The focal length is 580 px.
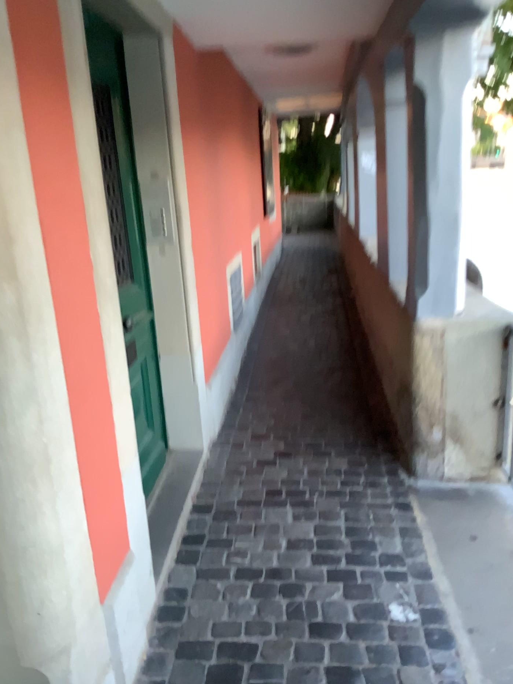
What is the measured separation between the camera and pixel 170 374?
276 centimetres

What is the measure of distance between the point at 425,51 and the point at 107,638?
7.34 feet

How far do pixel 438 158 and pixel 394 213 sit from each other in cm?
94

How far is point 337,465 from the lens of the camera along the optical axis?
112 inches

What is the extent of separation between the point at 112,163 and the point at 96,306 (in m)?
0.79

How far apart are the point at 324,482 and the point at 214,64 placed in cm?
268

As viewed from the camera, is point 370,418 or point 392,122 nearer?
point 392,122

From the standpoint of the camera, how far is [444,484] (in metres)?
2.64

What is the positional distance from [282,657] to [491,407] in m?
1.41

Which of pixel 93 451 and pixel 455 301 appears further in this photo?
pixel 455 301

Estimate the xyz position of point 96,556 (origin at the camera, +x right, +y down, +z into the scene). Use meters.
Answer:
(-0.41, 0.54, 1.47)

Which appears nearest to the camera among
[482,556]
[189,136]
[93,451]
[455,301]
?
[93,451]

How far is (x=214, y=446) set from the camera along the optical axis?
10.2ft

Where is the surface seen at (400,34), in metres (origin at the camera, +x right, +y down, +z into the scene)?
(0.55, -1.17, 2.21)

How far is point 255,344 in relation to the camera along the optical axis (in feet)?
15.8

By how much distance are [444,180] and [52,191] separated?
5.27ft

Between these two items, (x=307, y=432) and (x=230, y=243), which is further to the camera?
(x=230, y=243)

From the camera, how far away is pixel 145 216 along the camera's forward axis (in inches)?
104

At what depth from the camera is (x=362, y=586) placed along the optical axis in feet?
6.58

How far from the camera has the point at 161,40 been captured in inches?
99.8

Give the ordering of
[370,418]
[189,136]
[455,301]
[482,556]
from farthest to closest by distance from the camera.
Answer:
[370,418]
[189,136]
[455,301]
[482,556]

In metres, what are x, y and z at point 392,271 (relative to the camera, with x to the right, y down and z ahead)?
(0.76, -0.40, 3.25)

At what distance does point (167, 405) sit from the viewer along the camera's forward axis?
2.75 m
